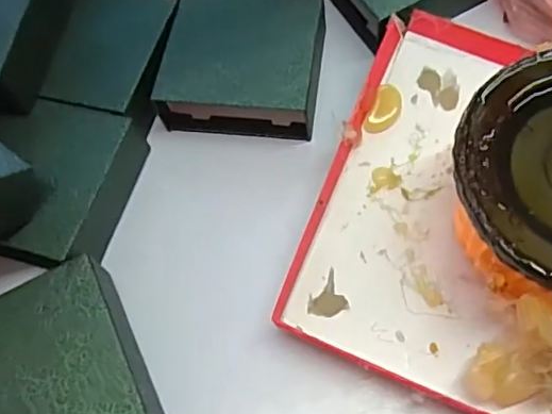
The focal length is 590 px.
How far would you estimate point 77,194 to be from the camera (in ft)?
1.063

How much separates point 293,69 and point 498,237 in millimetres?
161

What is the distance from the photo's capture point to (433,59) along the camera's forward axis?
1.161ft

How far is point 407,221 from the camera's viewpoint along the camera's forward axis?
0.325m

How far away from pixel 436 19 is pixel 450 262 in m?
0.149

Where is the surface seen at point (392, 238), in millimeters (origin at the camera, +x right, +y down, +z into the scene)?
(64, 17, 323)

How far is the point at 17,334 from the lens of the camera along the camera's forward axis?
297 millimetres

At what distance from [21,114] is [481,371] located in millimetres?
285

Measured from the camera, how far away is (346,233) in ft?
1.068

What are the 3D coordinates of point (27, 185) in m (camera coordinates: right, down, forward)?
(-0.135, -0.012, 0.326)

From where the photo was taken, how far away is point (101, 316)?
0.964ft

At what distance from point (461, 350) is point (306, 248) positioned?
93mm

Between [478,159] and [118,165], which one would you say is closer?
[478,159]

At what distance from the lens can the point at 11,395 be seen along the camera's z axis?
28.5cm

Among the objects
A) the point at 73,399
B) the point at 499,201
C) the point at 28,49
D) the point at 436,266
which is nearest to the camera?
the point at 499,201

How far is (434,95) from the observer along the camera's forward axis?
0.347 m

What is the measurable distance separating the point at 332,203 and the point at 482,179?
98 mm

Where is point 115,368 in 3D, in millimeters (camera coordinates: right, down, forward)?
(-75, 75, 283)

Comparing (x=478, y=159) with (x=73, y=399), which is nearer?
(x=478, y=159)

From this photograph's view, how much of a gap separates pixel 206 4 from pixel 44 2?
0.098 m

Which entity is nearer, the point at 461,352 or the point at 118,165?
the point at 461,352

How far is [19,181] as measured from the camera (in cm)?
32.3

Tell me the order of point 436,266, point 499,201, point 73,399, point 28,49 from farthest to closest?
point 28,49 > point 436,266 > point 73,399 > point 499,201
